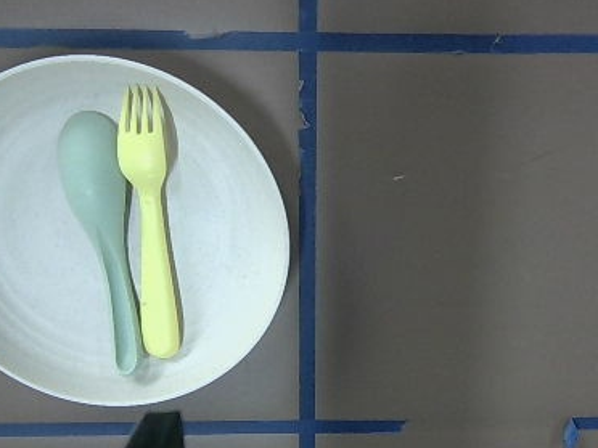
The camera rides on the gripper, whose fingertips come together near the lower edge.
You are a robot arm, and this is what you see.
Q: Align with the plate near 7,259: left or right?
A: left
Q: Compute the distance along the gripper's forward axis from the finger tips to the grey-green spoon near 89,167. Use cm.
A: approx. 25.1cm
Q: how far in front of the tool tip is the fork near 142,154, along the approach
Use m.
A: approx. 0.247m
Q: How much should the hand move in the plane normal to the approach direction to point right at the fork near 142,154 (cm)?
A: left 12.9cm; up 3.6cm
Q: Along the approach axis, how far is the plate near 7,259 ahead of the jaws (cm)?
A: approx. 26.4cm
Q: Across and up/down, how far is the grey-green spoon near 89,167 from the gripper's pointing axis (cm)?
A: left 15.9cm; up 2.9cm
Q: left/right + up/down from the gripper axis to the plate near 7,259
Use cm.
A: left 21.5cm; down 2.5cm
